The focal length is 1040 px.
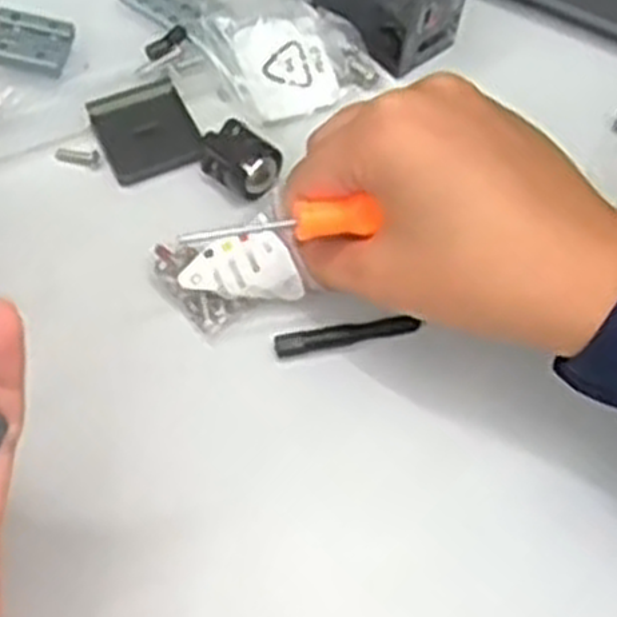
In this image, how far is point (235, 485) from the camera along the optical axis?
0.348 meters

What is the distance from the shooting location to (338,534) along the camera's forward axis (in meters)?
0.345

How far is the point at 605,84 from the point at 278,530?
226 millimetres

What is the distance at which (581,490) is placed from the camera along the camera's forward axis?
34.9 centimetres

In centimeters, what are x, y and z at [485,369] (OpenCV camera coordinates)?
(6.0, 2.1, 36.5)

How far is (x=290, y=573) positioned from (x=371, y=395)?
0.225 ft

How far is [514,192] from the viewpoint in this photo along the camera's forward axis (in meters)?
0.311

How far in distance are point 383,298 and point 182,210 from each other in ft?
0.332

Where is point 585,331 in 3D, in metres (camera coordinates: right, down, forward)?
(0.079, 0.007, 0.311)

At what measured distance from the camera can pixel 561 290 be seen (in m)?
0.308

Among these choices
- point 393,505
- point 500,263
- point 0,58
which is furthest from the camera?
point 0,58

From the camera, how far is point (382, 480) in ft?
1.163

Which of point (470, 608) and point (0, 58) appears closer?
point (470, 608)

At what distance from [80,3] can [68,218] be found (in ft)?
0.347

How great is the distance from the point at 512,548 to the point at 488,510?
14mm

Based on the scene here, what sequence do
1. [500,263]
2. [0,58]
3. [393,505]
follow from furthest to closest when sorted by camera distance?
[0,58]
[393,505]
[500,263]

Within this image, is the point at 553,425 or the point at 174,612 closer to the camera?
the point at 174,612

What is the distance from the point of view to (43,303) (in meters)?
0.378

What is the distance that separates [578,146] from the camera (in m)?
0.438

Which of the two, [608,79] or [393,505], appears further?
[608,79]

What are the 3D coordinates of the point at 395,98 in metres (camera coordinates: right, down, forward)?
(0.025, -0.062, 0.318)

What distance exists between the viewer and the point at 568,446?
35.4cm

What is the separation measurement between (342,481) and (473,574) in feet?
0.170
